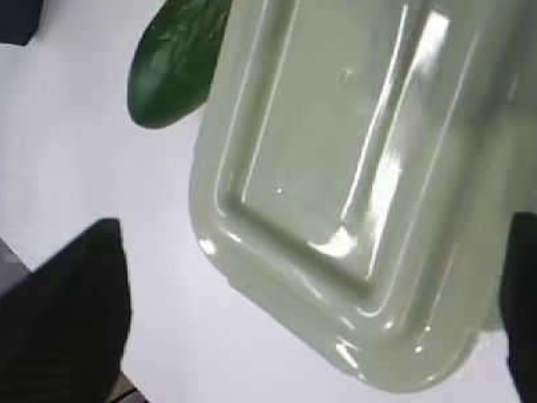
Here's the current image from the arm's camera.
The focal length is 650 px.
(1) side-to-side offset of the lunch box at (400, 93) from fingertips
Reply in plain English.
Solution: Looks like 2.2 centimetres to the right.
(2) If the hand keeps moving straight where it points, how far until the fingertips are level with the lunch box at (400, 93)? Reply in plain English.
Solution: 4.2 centimetres or so.
